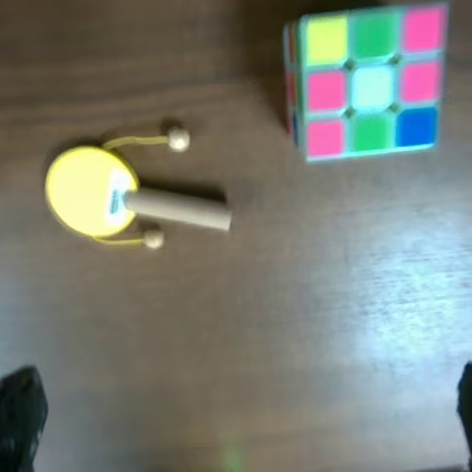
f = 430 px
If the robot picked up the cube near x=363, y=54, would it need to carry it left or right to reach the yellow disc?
Left
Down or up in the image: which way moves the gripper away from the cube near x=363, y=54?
Down
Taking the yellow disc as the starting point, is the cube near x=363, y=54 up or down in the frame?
Up
